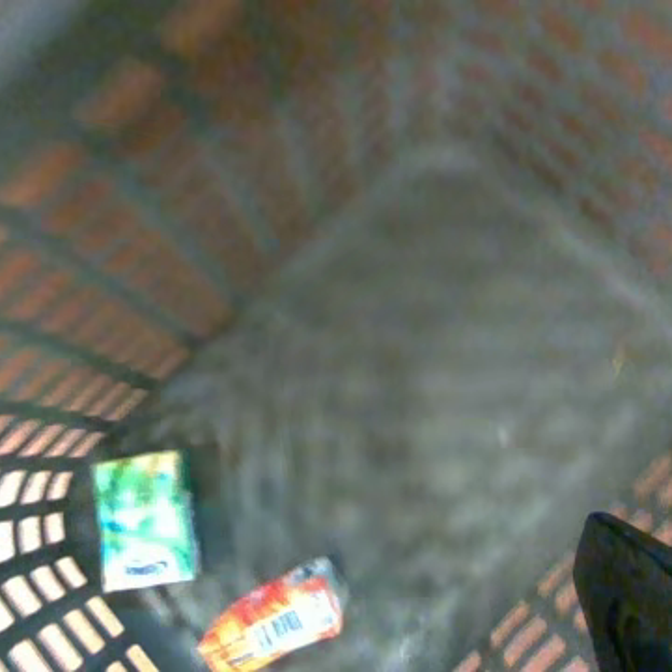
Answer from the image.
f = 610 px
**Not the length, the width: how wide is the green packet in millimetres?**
54

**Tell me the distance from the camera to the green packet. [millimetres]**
345

